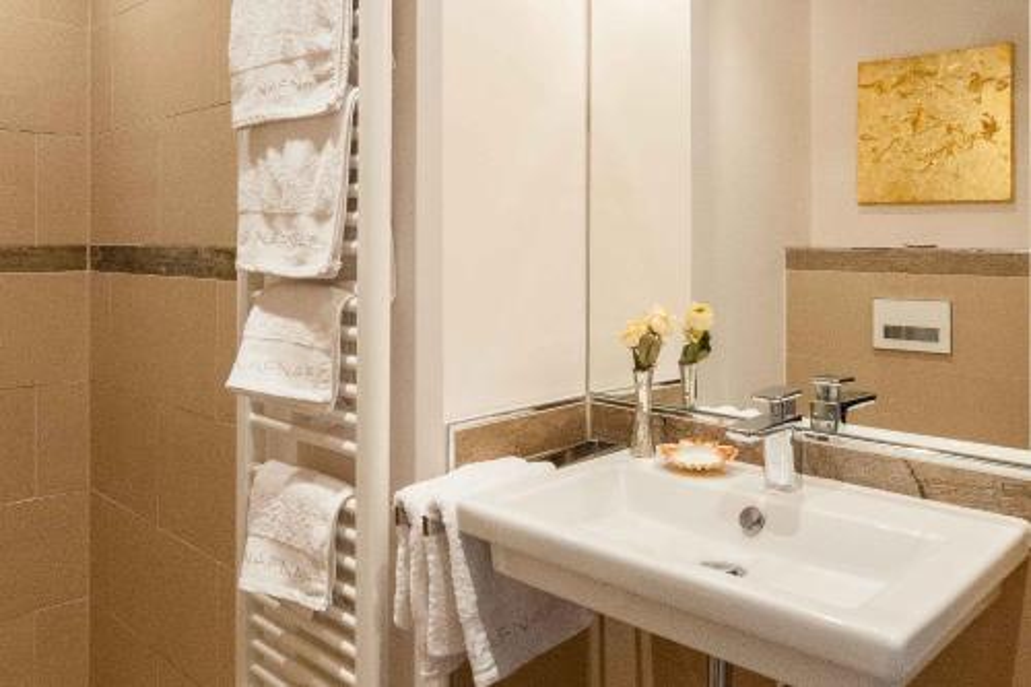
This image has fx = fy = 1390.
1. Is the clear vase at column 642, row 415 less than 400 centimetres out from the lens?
yes
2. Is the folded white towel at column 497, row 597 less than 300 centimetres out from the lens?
yes
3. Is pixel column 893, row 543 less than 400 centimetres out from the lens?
yes
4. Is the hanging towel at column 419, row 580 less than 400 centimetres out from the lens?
yes
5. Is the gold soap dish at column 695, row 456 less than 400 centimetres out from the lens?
yes
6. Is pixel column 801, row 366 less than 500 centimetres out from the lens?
yes
